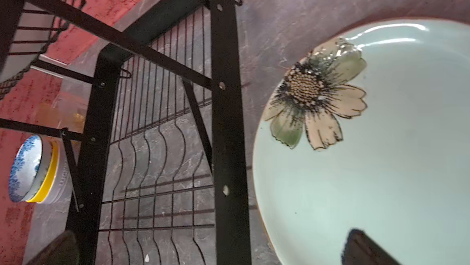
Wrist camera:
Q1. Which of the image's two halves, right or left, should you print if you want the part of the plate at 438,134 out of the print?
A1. Left.

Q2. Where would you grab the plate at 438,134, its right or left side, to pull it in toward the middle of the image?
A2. Left.

